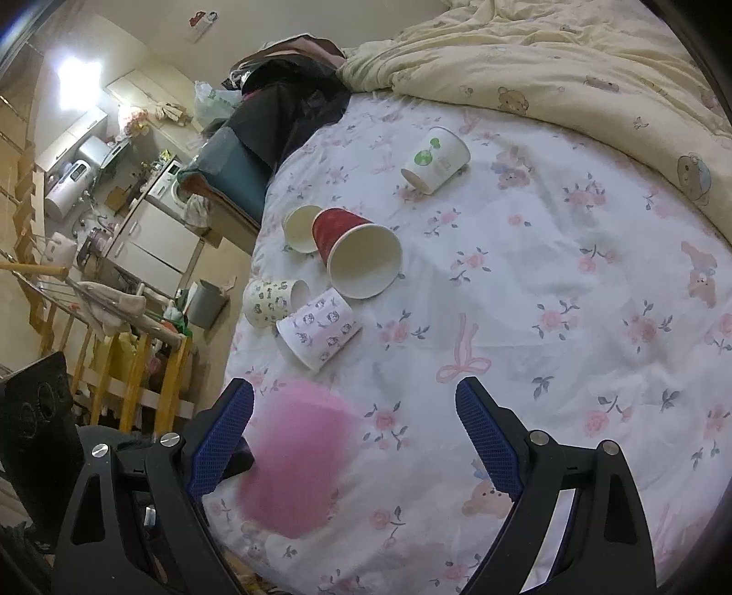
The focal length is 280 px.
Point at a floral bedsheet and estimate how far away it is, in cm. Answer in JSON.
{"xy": [560, 275], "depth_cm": 20.9}
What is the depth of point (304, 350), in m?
0.269
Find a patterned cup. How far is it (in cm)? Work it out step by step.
Location: (268, 300)
Edges: (276, 280), (276, 321)
Apparent span = 321 - 280 = 41 px
True span ≈ 5.2 cm
Distance = focal length × true span / apparent span = 280 × 5.2 / 41 = 35.5 cm
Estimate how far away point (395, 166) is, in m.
0.416
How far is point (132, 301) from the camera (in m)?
1.128
